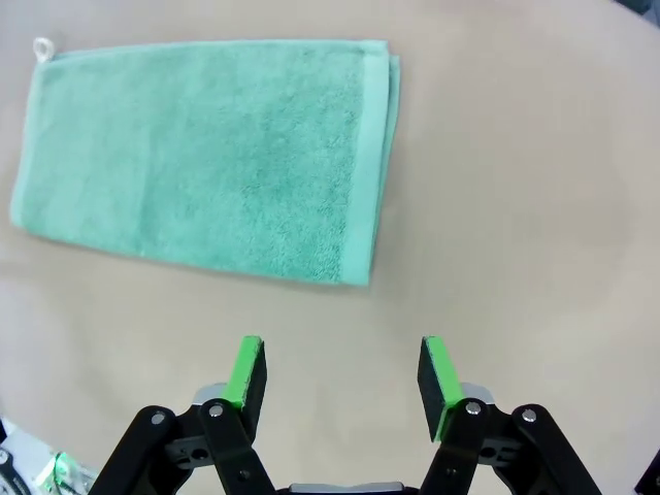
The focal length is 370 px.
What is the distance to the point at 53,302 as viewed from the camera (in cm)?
30.0

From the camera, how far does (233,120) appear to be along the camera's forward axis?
0.254 meters

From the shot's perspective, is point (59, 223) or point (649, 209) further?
point (59, 223)

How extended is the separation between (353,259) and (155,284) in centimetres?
16.3

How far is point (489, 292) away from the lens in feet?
0.872

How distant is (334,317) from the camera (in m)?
0.278

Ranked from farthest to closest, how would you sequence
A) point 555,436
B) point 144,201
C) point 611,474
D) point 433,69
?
point 611,474 > point 144,201 > point 433,69 > point 555,436

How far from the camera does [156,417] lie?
0.302 ft

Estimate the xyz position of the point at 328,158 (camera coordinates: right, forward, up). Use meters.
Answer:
(-0.002, 0.254, 0.068)

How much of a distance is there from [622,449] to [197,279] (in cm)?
48.2

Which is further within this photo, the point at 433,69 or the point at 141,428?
the point at 433,69

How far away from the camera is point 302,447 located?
0.307 meters

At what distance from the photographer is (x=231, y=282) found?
27.9 centimetres

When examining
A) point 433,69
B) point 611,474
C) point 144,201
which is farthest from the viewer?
point 611,474

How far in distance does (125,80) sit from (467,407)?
1.055ft

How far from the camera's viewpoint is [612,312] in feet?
0.856

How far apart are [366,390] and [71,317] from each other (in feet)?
0.942

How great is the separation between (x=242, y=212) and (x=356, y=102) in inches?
4.46

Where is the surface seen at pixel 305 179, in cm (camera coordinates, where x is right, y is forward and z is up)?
(-1.8, 25.8, 5.3)

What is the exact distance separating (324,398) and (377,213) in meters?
0.156

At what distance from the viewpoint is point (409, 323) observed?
0.275 metres

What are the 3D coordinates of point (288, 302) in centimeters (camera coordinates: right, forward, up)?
(-3.3, 27.9, -3.5)

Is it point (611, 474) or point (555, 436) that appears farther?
point (611, 474)
